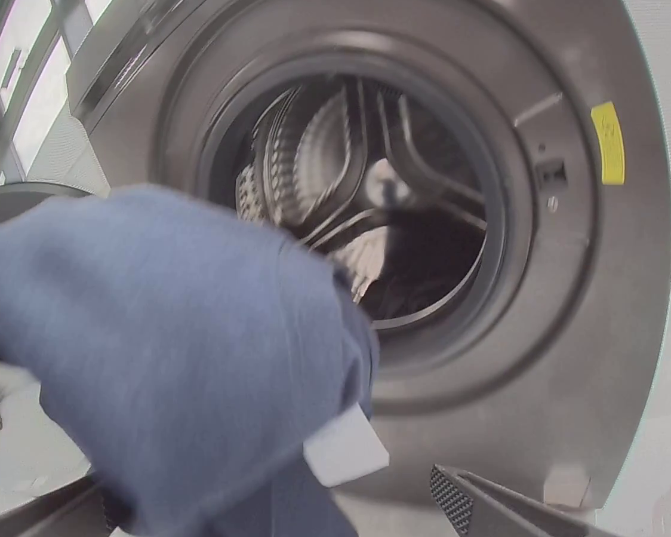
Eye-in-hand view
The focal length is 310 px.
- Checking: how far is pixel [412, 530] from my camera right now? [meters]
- Approximately 0.383 meters.
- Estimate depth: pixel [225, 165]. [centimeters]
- 33.1 centimeters, roughly.
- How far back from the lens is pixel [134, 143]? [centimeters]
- The camera is 32.5 centimeters from pixel [134, 143].
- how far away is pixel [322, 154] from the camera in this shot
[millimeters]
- I'd estimate 565 millimeters.
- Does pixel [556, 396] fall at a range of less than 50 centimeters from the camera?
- Yes.
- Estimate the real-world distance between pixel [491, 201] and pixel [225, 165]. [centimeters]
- Just about 26.8 centimeters.
